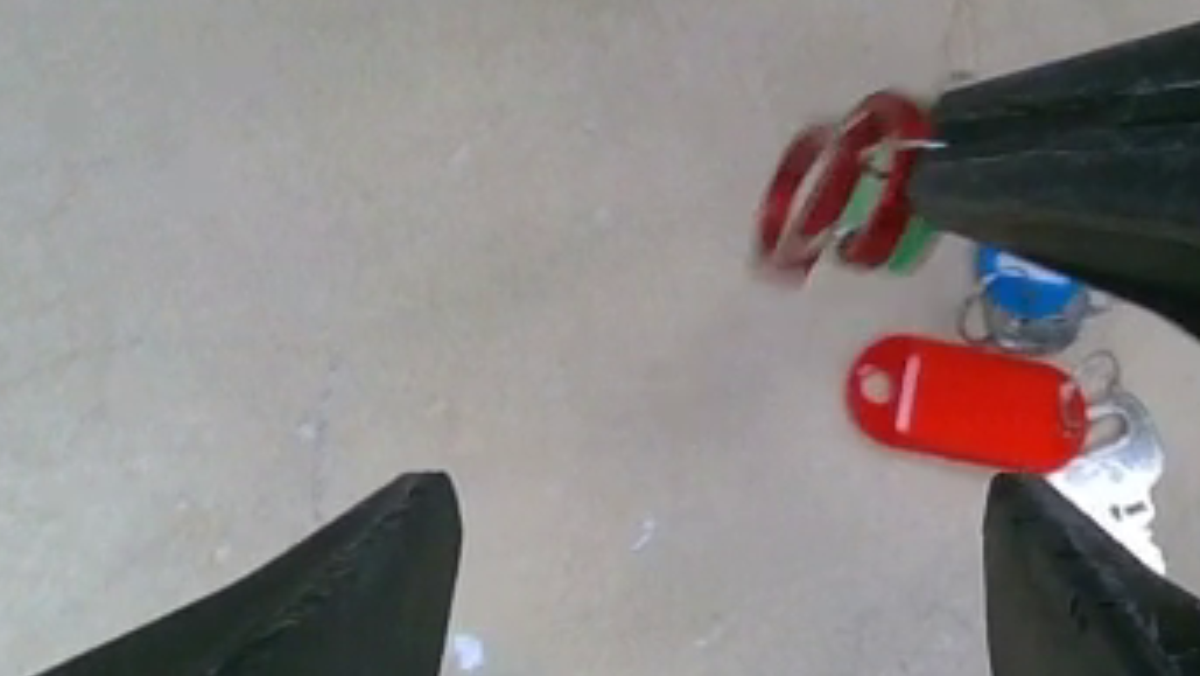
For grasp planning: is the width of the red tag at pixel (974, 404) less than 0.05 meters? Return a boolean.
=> true
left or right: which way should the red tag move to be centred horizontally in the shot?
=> left
